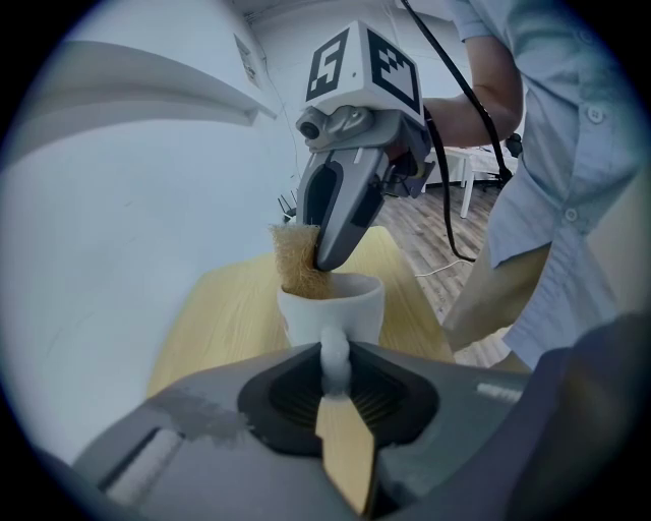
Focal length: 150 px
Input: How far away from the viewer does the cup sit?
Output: 115 millimetres
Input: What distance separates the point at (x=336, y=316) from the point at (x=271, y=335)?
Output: 165 millimetres
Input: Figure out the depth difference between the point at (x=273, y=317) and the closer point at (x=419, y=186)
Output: 103 millimetres
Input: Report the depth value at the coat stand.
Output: This image doesn't seem to have a coat stand in it.
